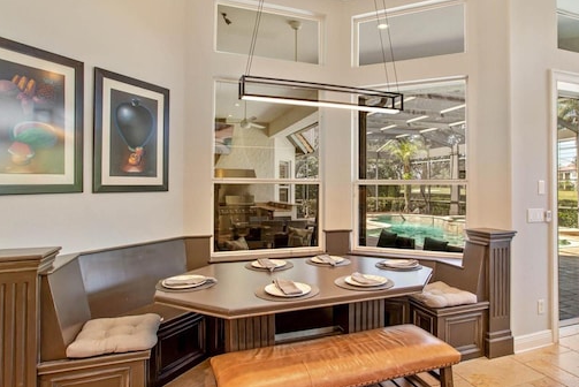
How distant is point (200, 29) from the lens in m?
3.38

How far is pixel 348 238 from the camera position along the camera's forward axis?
3.79 m

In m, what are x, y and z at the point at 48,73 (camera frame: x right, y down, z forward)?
(-1.58, -0.80, 2.38)

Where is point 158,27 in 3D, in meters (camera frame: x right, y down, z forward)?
(-1.15, -1.47, 3.11)

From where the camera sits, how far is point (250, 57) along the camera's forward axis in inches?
139

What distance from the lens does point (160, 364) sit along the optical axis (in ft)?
8.52

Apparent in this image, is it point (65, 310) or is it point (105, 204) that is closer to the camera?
point (65, 310)

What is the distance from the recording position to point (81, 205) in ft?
8.55

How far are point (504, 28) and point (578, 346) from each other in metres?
2.96

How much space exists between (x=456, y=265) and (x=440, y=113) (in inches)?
60.8

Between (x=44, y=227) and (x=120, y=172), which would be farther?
(x=120, y=172)

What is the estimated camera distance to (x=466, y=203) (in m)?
3.30

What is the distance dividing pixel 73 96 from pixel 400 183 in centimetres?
297

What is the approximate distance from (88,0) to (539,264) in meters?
4.27

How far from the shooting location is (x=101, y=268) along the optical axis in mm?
2668

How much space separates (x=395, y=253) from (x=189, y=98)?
2.61 meters

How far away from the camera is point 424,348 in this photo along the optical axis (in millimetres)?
2021

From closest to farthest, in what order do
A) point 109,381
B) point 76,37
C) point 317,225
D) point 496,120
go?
1. point 109,381
2. point 76,37
3. point 496,120
4. point 317,225

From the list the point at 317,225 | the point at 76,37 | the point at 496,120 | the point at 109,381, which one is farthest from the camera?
the point at 317,225

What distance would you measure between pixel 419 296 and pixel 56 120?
2991 millimetres

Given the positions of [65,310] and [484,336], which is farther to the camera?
[484,336]

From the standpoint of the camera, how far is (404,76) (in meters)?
3.48

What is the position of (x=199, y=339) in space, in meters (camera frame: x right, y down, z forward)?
(-0.74, 1.21, 2.95)
